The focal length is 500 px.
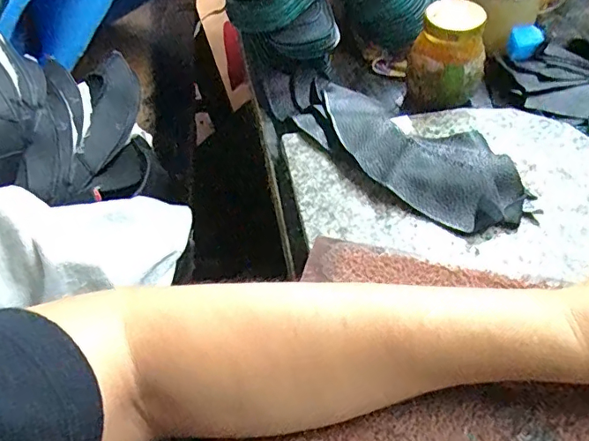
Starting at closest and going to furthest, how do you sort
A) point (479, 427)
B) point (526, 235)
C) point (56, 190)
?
point (479, 427)
point (526, 235)
point (56, 190)

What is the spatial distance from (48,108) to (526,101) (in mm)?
620

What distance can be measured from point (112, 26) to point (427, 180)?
3.448ft

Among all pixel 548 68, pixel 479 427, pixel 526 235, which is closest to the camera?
pixel 479 427

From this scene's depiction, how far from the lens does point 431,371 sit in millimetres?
236

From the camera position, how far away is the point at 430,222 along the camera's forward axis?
0.385 metres

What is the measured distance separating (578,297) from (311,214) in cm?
20.1

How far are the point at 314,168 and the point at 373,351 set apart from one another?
0.230 m

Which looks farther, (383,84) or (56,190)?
(56,190)

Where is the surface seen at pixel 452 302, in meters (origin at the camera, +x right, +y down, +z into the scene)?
(0.079, 0.041, 0.250)

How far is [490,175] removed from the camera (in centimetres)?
38.7

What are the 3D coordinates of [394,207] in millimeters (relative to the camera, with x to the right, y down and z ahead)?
(79, -10, 396)

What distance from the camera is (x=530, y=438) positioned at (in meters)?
0.255

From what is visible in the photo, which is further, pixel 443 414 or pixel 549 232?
pixel 549 232

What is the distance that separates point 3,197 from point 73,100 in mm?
285

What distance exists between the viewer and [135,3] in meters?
1.133

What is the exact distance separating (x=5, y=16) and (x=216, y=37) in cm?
78.4

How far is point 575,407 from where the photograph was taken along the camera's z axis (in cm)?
26.4

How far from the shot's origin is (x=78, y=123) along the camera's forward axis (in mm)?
746

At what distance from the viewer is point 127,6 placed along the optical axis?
111.3cm

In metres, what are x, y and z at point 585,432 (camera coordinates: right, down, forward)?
(0.149, 0.108, 0.255)

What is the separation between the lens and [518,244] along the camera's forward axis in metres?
0.367

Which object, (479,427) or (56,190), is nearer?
(479,427)
